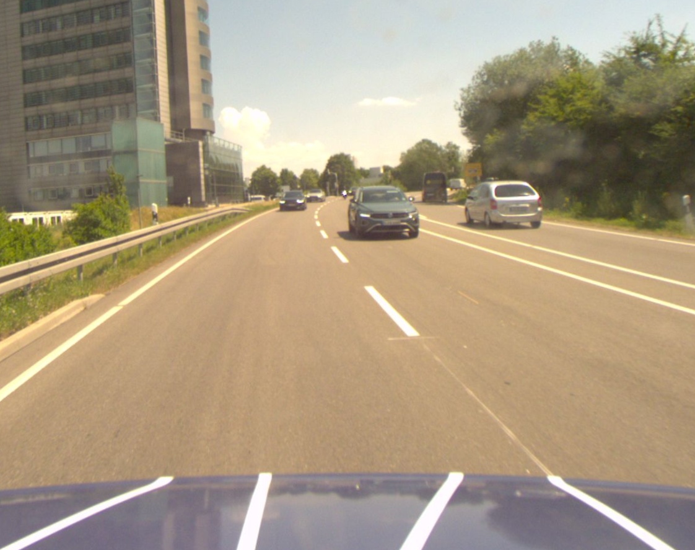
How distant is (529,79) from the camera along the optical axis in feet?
136

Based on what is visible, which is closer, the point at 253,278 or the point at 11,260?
the point at 253,278

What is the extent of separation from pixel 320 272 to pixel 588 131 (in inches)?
922

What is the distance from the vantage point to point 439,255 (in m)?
13.3

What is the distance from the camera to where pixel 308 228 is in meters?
22.1

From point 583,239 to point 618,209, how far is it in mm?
7978

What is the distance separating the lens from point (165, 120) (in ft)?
237

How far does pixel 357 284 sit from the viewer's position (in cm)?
975

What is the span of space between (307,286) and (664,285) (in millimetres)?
5414

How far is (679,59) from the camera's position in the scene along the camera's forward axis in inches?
1009

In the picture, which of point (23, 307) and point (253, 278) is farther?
point (253, 278)

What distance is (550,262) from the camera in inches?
471

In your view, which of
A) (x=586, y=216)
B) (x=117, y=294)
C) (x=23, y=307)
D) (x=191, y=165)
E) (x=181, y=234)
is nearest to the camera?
(x=23, y=307)

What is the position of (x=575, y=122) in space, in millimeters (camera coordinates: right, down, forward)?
(11480, -7988, 30272)

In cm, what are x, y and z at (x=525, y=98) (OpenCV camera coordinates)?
(1259, -1281, 4163)

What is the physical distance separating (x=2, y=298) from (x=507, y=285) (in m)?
7.42

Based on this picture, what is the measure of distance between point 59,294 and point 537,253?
32.8 feet

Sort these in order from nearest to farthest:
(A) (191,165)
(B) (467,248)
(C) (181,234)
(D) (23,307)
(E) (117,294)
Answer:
(D) (23,307), (E) (117,294), (B) (467,248), (C) (181,234), (A) (191,165)

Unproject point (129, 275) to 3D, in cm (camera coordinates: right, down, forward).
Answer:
(-443, 1, 1097)

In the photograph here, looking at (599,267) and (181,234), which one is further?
(181,234)

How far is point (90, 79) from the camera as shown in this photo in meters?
71.8

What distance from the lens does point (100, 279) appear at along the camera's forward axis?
10.3 meters

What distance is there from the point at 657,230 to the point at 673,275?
7862mm
